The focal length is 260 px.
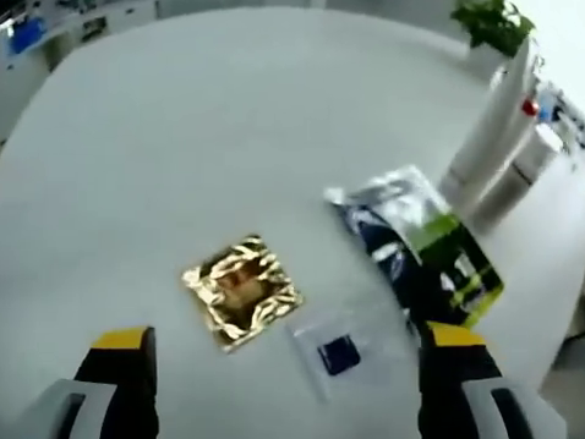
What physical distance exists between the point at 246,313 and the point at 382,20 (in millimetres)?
1267

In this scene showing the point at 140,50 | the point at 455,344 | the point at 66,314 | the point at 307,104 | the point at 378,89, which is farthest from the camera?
the point at 140,50

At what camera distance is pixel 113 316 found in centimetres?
13.9

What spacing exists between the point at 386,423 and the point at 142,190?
0.858ft

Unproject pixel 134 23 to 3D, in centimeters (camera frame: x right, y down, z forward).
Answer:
(-113.8, -144.0, 122.2)

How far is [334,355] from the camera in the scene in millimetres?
146

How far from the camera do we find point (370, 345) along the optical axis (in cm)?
15.2

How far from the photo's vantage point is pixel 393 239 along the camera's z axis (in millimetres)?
197

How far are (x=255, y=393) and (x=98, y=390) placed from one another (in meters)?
0.108

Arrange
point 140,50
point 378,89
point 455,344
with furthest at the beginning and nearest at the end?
point 140,50 → point 378,89 → point 455,344

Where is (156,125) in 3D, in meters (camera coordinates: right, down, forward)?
(-0.155, -0.108, 0.253)

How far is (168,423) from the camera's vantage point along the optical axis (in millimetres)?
107

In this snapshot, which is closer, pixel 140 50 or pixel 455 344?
pixel 455 344

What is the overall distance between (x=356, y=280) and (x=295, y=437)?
4.52 inches

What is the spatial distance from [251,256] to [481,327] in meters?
0.200

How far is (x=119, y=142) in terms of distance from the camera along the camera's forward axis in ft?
0.765

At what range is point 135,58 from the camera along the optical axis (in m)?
0.383

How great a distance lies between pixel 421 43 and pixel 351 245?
93.4cm

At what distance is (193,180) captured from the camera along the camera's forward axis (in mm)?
213

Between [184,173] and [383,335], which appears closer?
[383,335]

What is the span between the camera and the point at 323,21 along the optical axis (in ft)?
2.079

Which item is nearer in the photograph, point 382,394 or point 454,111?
point 382,394

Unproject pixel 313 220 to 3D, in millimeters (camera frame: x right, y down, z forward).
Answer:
(17, 1, 203)
